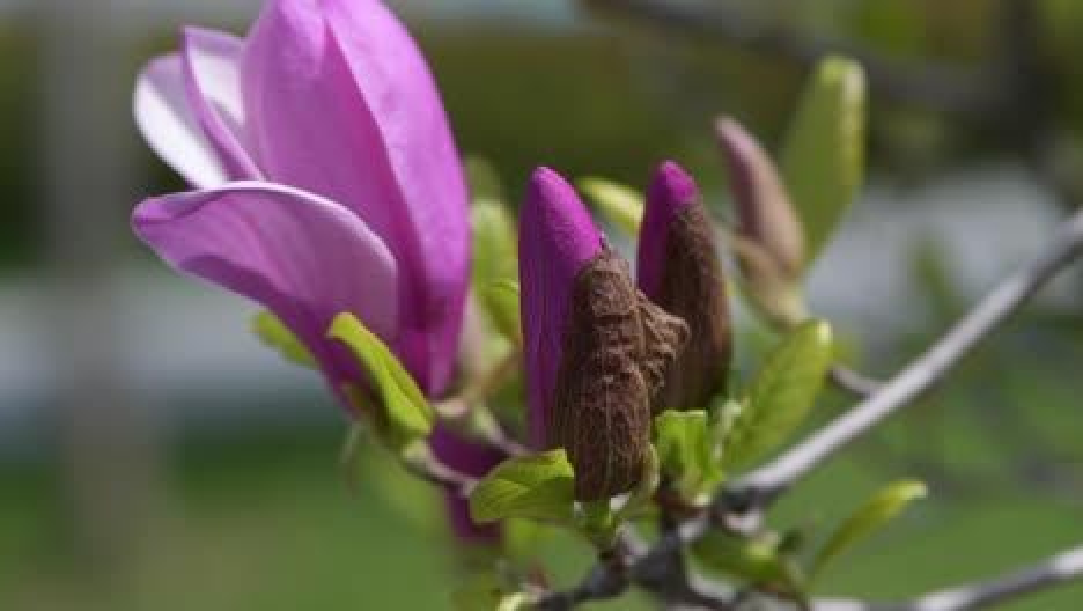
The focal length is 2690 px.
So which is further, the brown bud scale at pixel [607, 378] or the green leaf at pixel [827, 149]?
That's the green leaf.
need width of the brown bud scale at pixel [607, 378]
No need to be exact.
Approximately 13 millimetres.
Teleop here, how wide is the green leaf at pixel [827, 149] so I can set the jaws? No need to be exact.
About 13 millimetres, judging by the image.
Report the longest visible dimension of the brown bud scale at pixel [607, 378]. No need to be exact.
30 millimetres, roughly.
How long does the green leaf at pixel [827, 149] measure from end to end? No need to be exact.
Estimated 32 millimetres.
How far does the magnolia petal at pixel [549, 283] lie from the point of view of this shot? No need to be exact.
Its depth is about 326 millimetres.
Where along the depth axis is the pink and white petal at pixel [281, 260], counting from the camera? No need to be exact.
Looks like 344 millimetres.
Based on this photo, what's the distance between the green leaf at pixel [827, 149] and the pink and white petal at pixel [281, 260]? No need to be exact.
Straight line: 107 millimetres.
